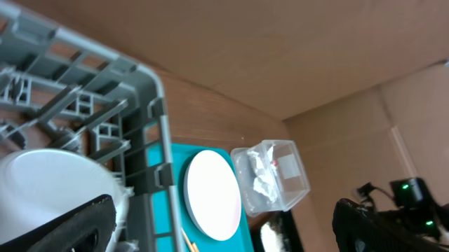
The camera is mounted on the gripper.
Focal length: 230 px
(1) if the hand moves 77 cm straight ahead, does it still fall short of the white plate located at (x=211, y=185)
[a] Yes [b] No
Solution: b
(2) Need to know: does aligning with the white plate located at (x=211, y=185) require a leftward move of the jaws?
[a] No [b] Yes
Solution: b
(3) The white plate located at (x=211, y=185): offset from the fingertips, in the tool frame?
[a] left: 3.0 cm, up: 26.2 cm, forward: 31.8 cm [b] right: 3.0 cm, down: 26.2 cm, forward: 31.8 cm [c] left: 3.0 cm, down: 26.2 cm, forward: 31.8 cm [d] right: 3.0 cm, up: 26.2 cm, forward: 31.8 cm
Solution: c
